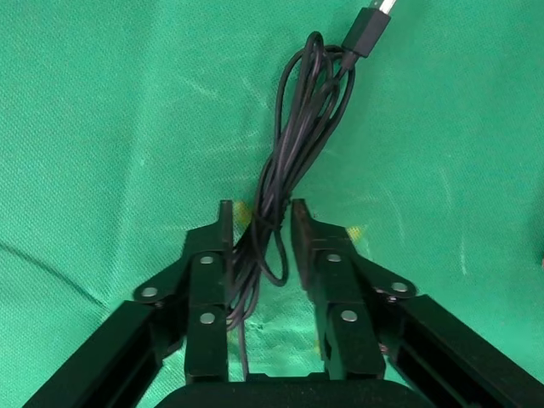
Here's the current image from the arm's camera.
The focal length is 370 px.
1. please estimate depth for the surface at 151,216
~0.162 m.
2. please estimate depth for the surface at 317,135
~0.167 m.
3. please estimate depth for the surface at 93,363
~0.071 m.
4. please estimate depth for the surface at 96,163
~0.151 m.
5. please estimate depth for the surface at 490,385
~0.072 m.
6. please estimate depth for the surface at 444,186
~0.199 m.
